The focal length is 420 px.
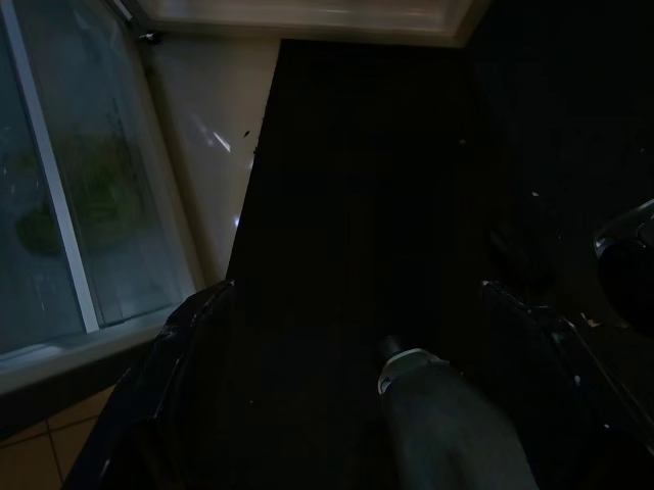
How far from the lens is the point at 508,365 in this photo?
9.3cm

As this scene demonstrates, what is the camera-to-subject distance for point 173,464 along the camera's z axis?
0.221ft

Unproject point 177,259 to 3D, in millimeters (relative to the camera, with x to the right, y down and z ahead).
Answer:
(-230, 20, 624)

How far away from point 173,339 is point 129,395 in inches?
0.51

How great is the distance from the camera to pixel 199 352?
8.0 centimetres

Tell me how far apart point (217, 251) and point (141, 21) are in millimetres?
410

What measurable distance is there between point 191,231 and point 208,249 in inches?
1.66

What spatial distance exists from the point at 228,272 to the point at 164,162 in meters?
0.203

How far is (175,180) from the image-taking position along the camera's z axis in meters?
0.686

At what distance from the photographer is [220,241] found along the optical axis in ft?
2.318

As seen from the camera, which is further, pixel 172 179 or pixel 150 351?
pixel 172 179

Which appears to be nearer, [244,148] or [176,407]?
[176,407]

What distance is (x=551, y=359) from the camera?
7.5cm

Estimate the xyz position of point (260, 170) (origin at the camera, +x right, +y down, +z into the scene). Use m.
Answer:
(-0.120, -0.131, 0.717)

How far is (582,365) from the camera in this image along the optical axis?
71mm

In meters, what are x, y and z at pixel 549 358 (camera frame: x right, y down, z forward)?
(0.041, 0.021, 0.076)

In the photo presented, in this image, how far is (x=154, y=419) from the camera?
63 mm

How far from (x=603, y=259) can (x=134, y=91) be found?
0.648 m

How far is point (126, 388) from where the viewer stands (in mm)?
69

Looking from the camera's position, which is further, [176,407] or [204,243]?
[204,243]
